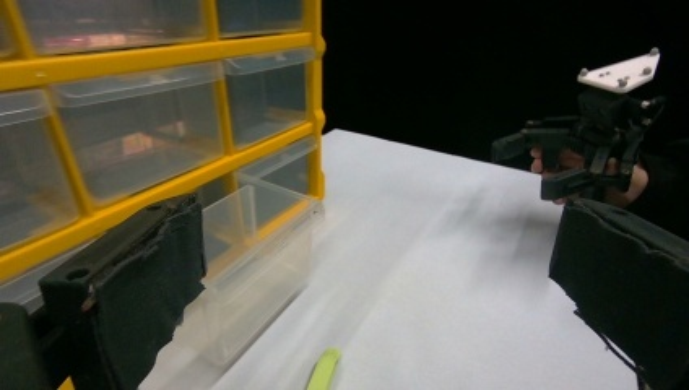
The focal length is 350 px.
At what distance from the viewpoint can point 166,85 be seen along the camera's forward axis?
0.24 m

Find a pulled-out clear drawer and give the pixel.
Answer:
(247, 260)

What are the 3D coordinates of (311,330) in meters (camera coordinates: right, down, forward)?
(-0.027, 0.115, 0.295)

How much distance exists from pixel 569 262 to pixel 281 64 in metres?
0.30

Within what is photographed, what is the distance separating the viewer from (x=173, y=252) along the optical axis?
0.08 meters

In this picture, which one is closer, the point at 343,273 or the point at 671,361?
the point at 671,361

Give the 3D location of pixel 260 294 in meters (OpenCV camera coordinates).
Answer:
(-0.059, 0.072, 0.251)

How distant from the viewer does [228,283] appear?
205 mm

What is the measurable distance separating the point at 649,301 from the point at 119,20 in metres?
0.28

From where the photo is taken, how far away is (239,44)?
0.28 m

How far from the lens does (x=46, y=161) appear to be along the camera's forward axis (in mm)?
199

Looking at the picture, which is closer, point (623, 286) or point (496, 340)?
point (623, 286)

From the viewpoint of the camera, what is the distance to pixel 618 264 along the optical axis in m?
0.07

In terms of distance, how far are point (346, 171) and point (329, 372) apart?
35.6 centimetres

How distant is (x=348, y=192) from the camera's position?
50.5 centimetres

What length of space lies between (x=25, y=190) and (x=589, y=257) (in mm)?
259

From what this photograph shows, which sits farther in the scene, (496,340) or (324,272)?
(324,272)

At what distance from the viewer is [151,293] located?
0.07 m
